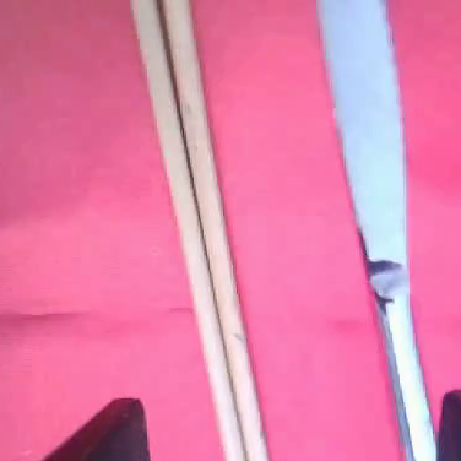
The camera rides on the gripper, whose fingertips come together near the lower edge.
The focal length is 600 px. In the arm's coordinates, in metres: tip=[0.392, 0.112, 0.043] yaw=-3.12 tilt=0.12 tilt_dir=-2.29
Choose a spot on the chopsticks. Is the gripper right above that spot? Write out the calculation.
Chopsticks: pixel (195, 232)
Spot straight below the gripper: (270, 331)
Gap right in the picture ≈ -0.021 m
Gap up in the picture ≈ 0.030 m
Picture right, in the arm's axes = (cos(yaw), sin(yaw)) = (cos(-3.12), sin(-3.12)) = (-1.000, -0.022)
Picture up, in the arm's axes = (-sin(yaw), cos(yaw)) = (0.022, -1.000)
Move = gap right × picture right + gap up × picture up = -0.021 × (-1.000, -0.022) + 0.030 × (0.022, -1.000) = (0.022, -0.030) m
Target = tip + move = (0.392, 0.112) + (0.022, -0.030) = (0.414, 0.082) m
Length of the move = √(0.022² + (-0.030)²) = 0.037 m
Lined up (within 0.02 m)? 0.037 ≥ 0.02, so no
